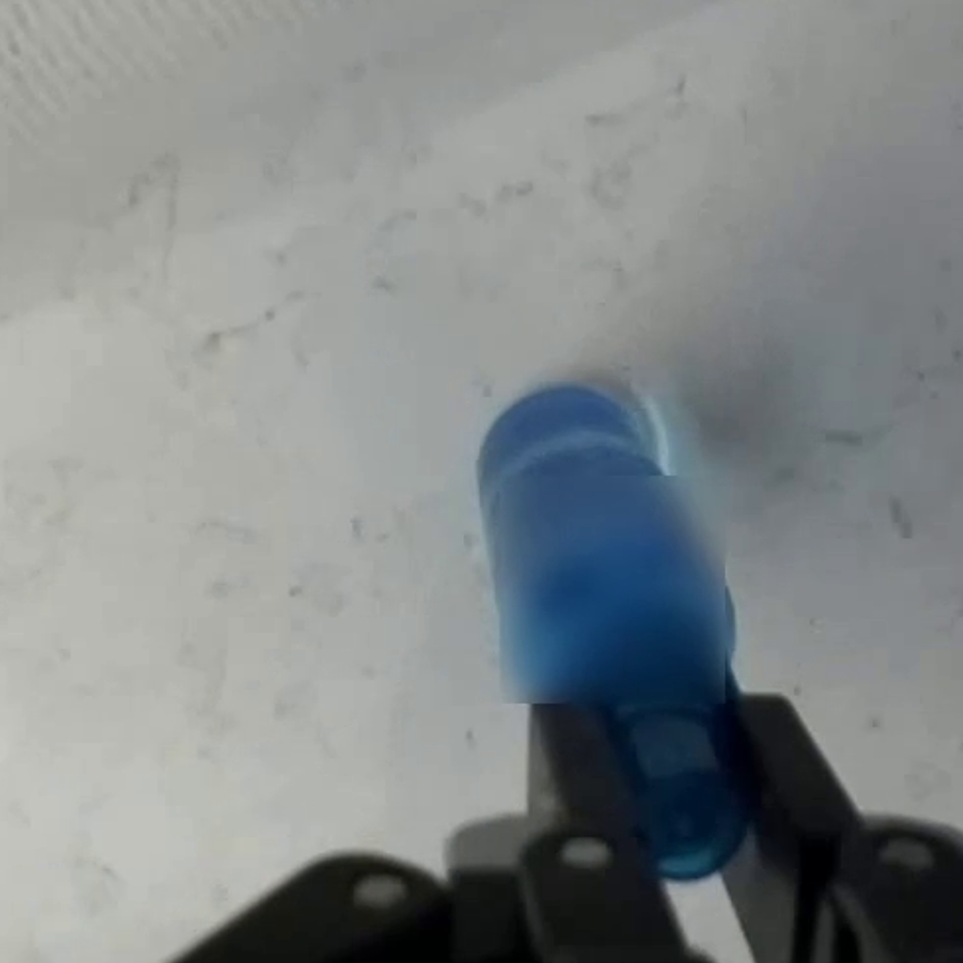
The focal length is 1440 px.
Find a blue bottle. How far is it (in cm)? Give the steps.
Location: (608, 576)
Opposite edges: (505, 650), (732, 616)
Size in pixels = √((732 - 505)² + (650 - 616)²) = 230 px
Actual size ≈ 2.9 cm
Depth = focal length · actual size / size in pixels = 1440 · 2.9 / 230 = 18.2 cm
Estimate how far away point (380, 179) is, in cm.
24.9
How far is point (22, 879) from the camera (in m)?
0.295
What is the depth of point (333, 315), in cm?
25.7
